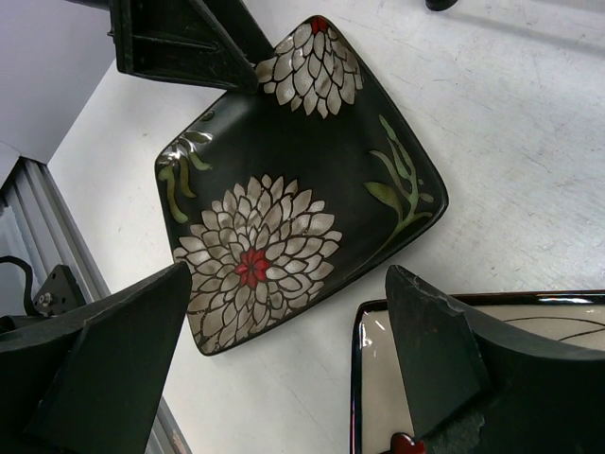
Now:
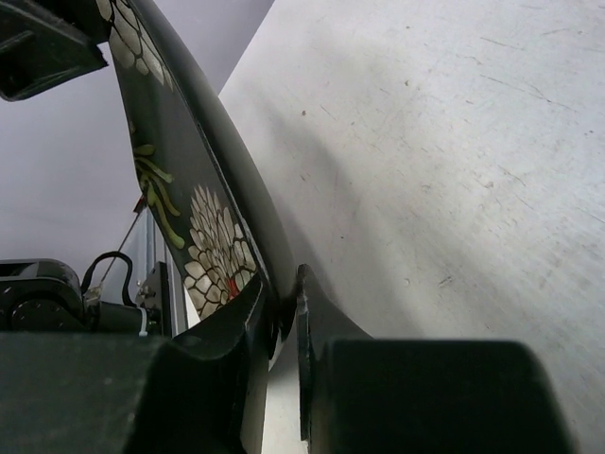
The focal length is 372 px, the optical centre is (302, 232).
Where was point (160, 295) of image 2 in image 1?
[72, 299]
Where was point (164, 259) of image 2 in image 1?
[64, 261]
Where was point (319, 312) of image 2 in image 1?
on the gripper
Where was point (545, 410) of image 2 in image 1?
on the gripper
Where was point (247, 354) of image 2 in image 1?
on the gripper
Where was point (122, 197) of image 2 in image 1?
out of view
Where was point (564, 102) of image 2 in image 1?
[453, 130]
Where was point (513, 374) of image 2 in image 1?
on the gripper
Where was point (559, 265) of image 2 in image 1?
[461, 234]
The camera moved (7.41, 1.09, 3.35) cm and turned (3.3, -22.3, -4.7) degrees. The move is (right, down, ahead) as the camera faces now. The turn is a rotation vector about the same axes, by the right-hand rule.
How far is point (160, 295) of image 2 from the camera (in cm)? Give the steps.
Same point in image 1: (72, 299)
Lens distortion: small
Without the rotation = (72, 299) rotated by (-3.3, 22.3, 4.7) degrees = (234, 299)
Shift in x = 234 - 160 = 74 px
Pixels from centre = 234 - 302 = -68 px
Depth = (focal length * move right - pixels from centre * move ahead) / shift = (372 * 7.41 - (-68) * 3.35) / 74 = (2756.52 - (-227.8)) / 74 = 2984.32 / 74 = 40.3 cm
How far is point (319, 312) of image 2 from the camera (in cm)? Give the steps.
Same point in image 1: it moves with the camera, so can't triangulate
Depth ~ 9.3 cm
